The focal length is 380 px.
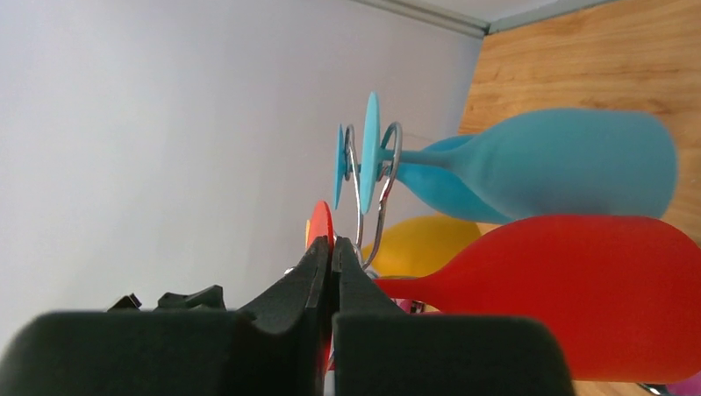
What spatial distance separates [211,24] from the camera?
747 mm

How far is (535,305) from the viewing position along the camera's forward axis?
0.482 feet

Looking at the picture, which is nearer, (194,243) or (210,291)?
(210,291)

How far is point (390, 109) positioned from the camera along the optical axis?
0.86 m

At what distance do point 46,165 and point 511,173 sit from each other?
0.90 metres

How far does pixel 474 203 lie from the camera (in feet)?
0.99

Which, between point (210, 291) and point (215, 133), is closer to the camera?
point (210, 291)

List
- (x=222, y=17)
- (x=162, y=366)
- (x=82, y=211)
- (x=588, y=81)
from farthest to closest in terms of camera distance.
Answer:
1. (x=82, y=211)
2. (x=222, y=17)
3. (x=588, y=81)
4. (x=162, y=366)

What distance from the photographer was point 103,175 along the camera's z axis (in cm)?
79.0

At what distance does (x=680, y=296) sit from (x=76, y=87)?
3.041 feet

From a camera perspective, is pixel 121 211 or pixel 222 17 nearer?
pixel 222 17

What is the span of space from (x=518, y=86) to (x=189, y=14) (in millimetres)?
639

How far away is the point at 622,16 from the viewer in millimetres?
465

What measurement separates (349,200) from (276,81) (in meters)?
0.32

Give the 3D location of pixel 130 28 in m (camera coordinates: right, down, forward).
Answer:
(-0.428, -0.331, 0.722)

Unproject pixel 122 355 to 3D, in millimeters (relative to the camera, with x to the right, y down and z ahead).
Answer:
(-19, 13, 31)

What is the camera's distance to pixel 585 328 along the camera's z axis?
0.459 ft

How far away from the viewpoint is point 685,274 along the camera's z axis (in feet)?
0.45

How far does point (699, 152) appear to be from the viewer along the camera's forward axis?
357 millimetres

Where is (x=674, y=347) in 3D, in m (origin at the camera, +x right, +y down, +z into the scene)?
(0.115, 0.053, 0.133)

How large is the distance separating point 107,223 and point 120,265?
0.331 ft

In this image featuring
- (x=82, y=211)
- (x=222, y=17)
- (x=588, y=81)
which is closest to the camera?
(x=588, y=81)

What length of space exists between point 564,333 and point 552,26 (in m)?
0.60
